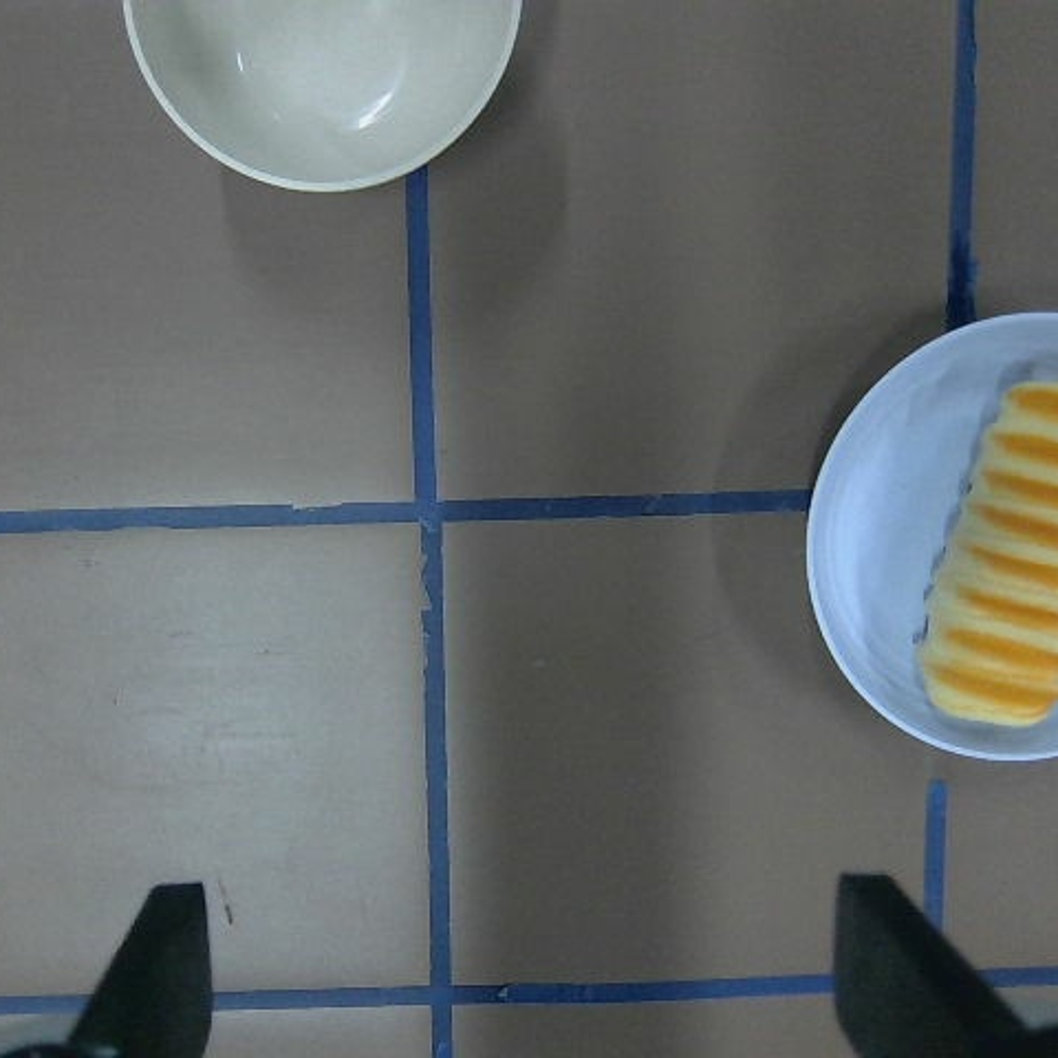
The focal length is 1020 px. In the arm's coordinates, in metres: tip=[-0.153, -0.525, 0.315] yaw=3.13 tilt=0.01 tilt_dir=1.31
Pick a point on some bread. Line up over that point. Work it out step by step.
Bread: at (1010, 605)
Where the gripper would land: (463, 579)
Gap right in the picture ≈ 0.234 m
Gap up in the picture ≈ -0.006 m
Picture right, in the arm's axes = (cos(yaw), sin(yaw)) = (cos(3.13), sin(3.13)) = (-1.000, 0.012)
Picture up, in the arm's axes = (-sin(yaw), cos(yaw)) = (-0.012, -1.000)
Move = gap right · picture right + gap up · picture up = 0.234 · (-1.000, 0.012) + (-0.006) · (-0.012, -1.000) = (-0.234, 0.009) m
New position = tip + move = (-0.153, -0.525) + (-0.234, 0.009) = (-0.387, -0.516) m
Distance to move = √((-0.234)² + 0.009²) = 0.234 m
Lined up before moving (within 0.02 m)? 0.234 ≥ 0.02, so no
